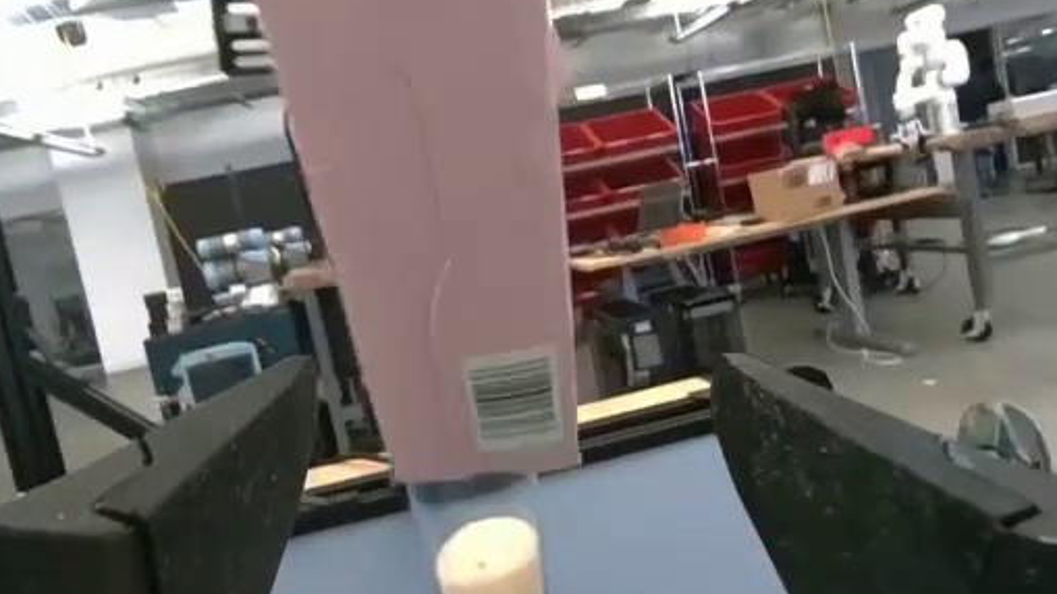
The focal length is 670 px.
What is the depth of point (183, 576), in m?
0.065
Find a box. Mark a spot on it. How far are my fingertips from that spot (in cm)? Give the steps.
Where the fingertips would meet: pixel (512, 379), depth ≈ 10.9 cm
Box: pixel (798, 192), depth ≈ 303.0 cm
Ahead = object depth - fingertip depth = 303.0 - 10.9 = 292.1 cm
Right of the fingertips ≈ 158.5 cm
Down from the fingertips ≈ -34.9 cm
Total distance = sqrt(ahead^2 + right^2 + down^2) = sqrt(292.1^2 + 158.5^2 + (-34.9)^2) = 334.2 cm
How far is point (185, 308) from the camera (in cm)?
289.3
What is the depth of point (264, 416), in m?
0.083
